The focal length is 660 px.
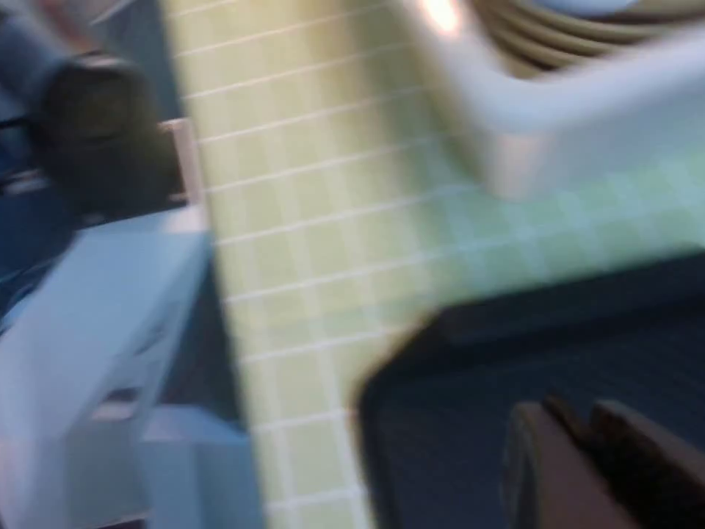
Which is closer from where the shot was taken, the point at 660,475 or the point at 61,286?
the point at 660,475

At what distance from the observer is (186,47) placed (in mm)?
582

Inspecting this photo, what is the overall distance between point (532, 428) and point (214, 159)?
46.1 cm

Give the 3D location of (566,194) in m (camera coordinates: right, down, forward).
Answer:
(0.152, -0.050, 0.486)

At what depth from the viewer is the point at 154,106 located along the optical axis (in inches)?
18.07

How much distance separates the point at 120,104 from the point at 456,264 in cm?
24.7

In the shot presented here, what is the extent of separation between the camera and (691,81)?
0.359 m

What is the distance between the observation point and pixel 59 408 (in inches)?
20.52

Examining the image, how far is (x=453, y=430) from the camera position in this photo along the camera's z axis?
416 mm

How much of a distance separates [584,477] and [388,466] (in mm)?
335

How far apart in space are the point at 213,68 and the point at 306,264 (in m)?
0.208

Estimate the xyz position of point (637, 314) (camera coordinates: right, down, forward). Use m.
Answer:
(0.176, 0.031, 0.424)

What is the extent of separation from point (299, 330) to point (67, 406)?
21.3cm

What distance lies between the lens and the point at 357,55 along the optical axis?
56.1 centimetres

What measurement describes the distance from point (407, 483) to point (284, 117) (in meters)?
0.299

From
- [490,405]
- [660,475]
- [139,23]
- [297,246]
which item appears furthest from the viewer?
[139,23]

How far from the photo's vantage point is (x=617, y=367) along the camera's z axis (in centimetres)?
42.6

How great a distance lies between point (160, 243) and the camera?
1.693 feet

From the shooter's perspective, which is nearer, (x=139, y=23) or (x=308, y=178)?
(x=308, y=178)

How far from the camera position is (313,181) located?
0.510m

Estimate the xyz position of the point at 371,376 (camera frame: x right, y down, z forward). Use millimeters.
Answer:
(12, 72, 424)

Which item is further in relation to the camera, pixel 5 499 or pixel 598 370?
pixel 5 499

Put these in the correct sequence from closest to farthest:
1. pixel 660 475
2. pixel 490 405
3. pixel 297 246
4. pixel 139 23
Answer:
pixel 660 475, pixel 490 405, pixel 297 246, pixel 139 23
